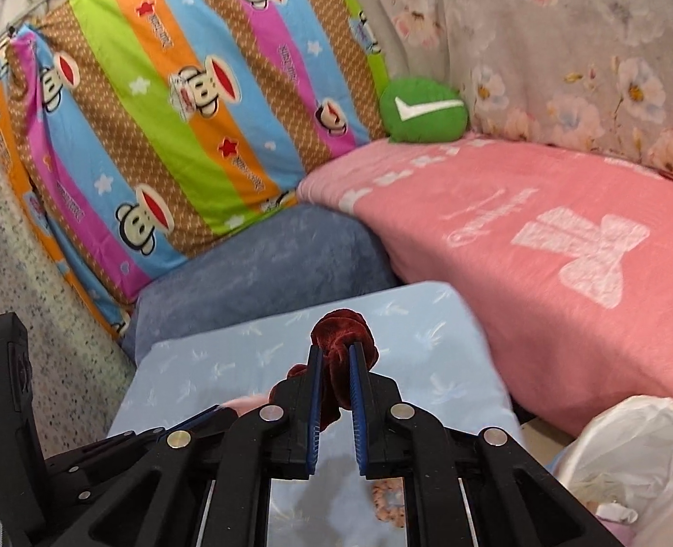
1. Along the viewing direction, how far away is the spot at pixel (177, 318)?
approximately 65.7 centimetres
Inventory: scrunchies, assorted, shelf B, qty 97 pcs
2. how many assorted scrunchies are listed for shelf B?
97 pcs
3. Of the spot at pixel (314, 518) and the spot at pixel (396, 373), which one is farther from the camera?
the spot at pixel (396, 373)
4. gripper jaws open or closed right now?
Slightly open
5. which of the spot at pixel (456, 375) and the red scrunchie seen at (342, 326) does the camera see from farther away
the spot at pixel (456, 375)
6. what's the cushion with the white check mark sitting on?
The pink cover with the bow print
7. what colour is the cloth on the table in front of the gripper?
The table cloth is light blue.
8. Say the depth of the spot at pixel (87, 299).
approximately 72.7 centimetres
